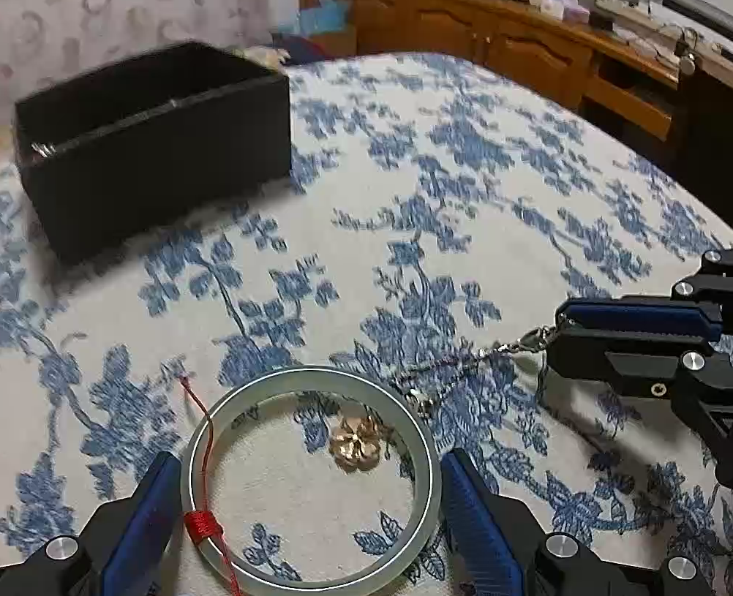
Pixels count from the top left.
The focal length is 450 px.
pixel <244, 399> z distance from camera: 13.1 centimeters
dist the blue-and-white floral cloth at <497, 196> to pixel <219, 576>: 21.7 centimeters
